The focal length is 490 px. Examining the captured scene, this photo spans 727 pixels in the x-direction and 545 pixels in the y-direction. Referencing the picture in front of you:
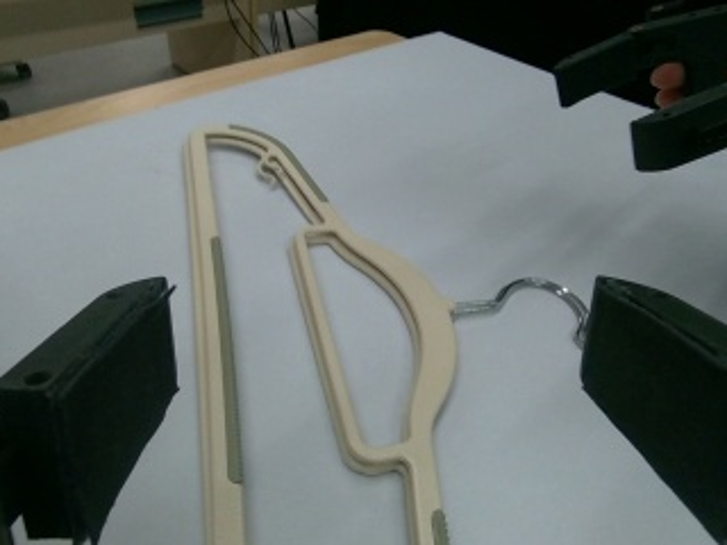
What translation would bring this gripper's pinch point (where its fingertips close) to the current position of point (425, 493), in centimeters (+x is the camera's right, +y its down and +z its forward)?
(2.3, 7.9, 8.0)

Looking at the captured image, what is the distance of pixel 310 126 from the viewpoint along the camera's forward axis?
423 millimetres

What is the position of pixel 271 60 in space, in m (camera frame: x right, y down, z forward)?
(-0.111, -0.255, 0.585)

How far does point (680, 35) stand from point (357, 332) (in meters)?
0.217

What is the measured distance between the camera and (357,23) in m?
1.437

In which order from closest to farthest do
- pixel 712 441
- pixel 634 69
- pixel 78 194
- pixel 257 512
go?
pixel 712 441, pixel 257 512, pixel 634 69, pixel 78 194

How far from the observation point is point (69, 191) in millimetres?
323

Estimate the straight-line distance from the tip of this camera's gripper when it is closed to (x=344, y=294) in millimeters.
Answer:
166

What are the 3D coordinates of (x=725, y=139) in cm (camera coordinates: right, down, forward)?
(14.3, -5.3, 20.5)

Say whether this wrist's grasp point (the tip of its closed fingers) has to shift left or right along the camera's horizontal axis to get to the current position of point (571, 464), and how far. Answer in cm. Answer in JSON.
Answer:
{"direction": "right", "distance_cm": 8.8}

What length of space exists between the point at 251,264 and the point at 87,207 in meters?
0.124

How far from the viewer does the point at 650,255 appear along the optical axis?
33.4cm

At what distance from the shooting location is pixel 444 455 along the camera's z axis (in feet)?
0.703

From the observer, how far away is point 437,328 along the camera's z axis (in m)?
0.257

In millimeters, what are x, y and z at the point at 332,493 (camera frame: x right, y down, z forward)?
(-12, 88, 196)

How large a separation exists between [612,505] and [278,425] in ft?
0.463

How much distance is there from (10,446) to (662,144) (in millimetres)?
230

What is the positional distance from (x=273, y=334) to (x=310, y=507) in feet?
0.293

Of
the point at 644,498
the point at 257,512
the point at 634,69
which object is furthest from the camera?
the point at 634,69

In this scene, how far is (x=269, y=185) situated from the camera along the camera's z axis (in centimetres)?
35.1

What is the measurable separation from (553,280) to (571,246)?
0.135ft

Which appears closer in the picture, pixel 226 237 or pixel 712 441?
pixel 712 441

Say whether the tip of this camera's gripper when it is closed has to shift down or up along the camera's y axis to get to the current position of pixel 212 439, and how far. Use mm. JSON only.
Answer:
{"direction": "down", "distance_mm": 63}

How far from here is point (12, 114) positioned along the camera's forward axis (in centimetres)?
159.3

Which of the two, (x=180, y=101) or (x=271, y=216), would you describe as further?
(x=180, y=101)

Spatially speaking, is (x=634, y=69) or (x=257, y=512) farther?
(x=634, y=69)

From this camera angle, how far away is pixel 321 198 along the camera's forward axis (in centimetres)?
33.2
